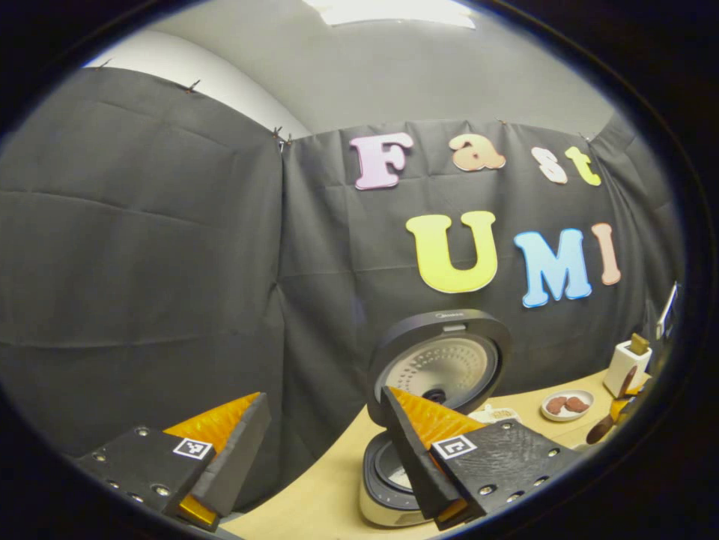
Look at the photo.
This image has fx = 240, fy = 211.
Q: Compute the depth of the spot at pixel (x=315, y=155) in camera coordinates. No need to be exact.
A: About 1101 mm.
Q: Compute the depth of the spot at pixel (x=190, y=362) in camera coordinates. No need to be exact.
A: About 519 mm.
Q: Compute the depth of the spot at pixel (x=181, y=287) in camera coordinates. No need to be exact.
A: About 554 mm.
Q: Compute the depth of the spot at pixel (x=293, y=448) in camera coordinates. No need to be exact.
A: About 780 mm.
